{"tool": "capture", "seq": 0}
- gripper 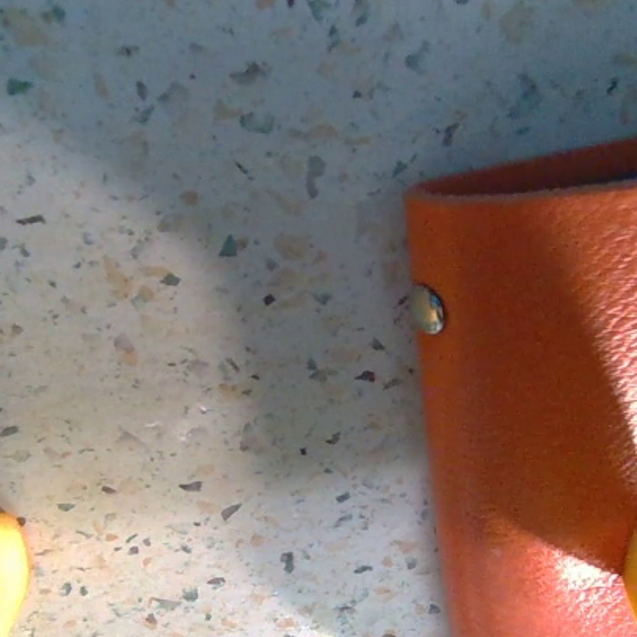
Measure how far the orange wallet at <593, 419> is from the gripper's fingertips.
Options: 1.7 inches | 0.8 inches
1.7 inches
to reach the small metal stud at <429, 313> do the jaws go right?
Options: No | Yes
Yes
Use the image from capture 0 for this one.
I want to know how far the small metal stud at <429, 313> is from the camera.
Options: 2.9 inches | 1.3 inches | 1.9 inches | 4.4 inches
2.9 inches
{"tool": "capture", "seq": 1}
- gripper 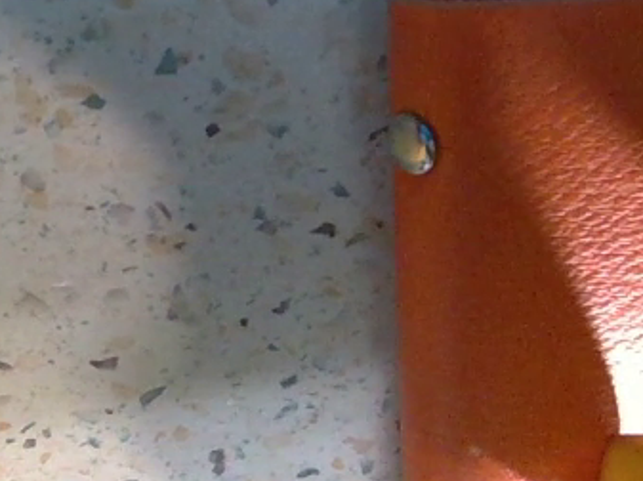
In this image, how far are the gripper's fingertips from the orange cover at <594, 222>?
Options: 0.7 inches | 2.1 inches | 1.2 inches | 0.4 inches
2.1 inches
